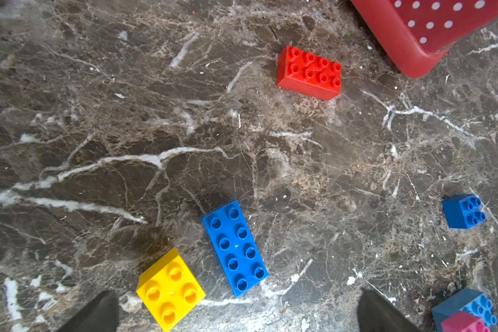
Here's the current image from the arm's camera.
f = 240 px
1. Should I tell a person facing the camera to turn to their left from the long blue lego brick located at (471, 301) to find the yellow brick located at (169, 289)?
no
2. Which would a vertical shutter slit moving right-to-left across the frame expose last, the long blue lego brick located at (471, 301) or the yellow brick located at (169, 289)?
the yellow brick
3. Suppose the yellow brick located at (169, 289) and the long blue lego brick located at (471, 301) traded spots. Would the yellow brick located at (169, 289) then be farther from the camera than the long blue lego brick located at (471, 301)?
yes
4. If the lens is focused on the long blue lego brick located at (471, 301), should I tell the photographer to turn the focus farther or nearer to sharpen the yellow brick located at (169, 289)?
nearer
